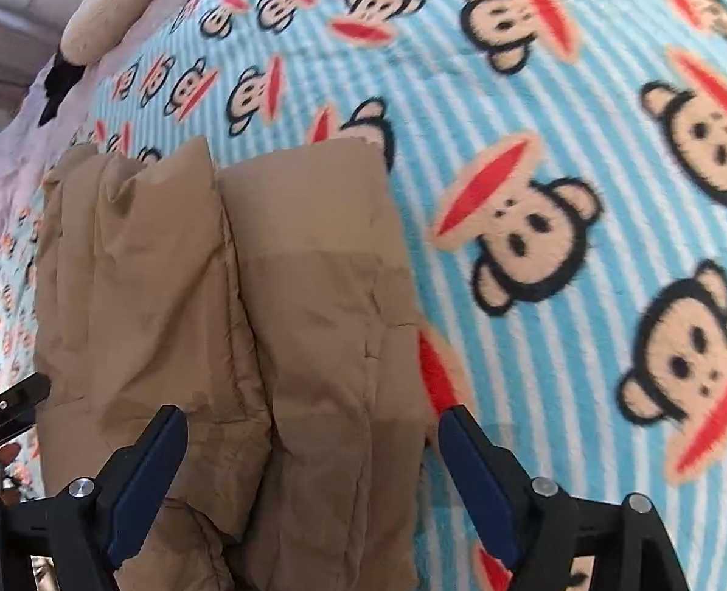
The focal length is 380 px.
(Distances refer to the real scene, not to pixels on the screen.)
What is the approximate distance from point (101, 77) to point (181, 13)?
26.3 cm

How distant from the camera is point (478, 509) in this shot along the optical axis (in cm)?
8.2

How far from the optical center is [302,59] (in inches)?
10.18

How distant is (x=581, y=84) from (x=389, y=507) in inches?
8.84

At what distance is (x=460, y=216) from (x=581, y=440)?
0.120m

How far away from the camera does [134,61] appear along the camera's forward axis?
1.418 feet

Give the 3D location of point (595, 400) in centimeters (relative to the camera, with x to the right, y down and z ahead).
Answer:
(10.2, 4.3, 13.5)

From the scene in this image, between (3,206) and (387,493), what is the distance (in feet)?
4.756

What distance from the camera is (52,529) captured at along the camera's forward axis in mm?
44

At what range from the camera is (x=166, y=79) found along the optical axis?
36.1 cm

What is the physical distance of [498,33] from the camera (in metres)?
0.173

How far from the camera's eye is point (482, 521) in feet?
0.261

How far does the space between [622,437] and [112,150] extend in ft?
1.921

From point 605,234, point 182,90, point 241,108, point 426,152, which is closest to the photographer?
point 605,234

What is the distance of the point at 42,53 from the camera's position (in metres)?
1.092

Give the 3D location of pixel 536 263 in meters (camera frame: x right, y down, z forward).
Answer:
(0.079, -0.015, 0.158)

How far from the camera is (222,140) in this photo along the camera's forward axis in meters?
0.289

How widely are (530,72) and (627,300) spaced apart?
126 millimetres

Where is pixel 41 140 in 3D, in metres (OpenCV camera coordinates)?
(-0.897, -0.470, 0.706)

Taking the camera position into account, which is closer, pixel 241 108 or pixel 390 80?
pixel 390 80

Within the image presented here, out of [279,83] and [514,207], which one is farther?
[279,83]

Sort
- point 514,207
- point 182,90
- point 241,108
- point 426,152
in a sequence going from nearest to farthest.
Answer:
point 514,207 → point 426,152 → point 241,108 → point 182,90
